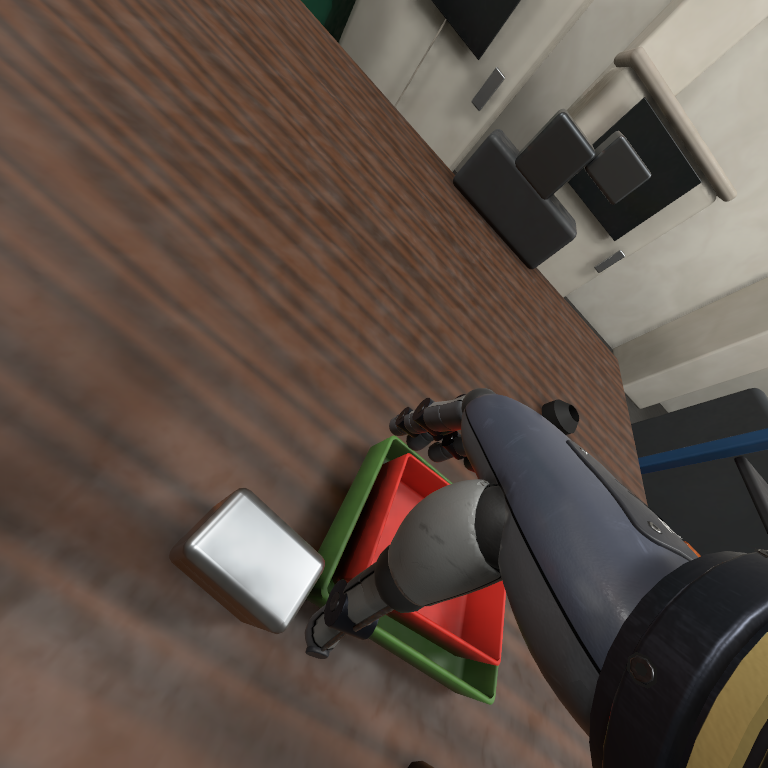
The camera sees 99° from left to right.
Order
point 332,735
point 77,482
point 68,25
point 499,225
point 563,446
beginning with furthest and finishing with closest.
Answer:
point 499,225 > point 68,25 > point 332,735 > point 77,482 > point 563,446

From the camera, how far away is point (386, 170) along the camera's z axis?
80.2 centimetres

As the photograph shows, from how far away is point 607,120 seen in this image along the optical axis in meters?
2.08

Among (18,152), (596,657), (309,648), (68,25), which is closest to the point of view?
(596,657)

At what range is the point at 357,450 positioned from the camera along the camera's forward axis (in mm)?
411

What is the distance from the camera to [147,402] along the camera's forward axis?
30.1cm

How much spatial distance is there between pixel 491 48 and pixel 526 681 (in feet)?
9.09

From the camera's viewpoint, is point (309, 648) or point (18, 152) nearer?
point (309, 648)

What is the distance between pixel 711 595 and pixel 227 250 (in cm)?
49.7

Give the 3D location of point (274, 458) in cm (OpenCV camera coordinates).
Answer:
(-11.6, 7.9, 34.7)

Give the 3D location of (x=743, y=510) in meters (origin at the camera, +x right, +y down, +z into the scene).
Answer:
(2.041, 0.718, 1.859)

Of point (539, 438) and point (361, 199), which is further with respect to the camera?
point (361, 199)

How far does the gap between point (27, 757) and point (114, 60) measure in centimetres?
72.9

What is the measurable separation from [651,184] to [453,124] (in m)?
1.36

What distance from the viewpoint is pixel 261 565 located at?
0.724 feet

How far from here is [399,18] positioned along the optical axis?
1.94 m

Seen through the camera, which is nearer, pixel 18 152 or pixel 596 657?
pixel 596 657

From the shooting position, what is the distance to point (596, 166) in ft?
2.90

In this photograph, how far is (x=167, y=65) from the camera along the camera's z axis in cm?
50.7

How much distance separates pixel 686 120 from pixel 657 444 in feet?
6.94

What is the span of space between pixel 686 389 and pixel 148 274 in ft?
16.25

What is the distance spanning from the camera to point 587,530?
0.230 ft

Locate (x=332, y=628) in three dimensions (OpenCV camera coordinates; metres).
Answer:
(-0.021, 0.099, 0.133)
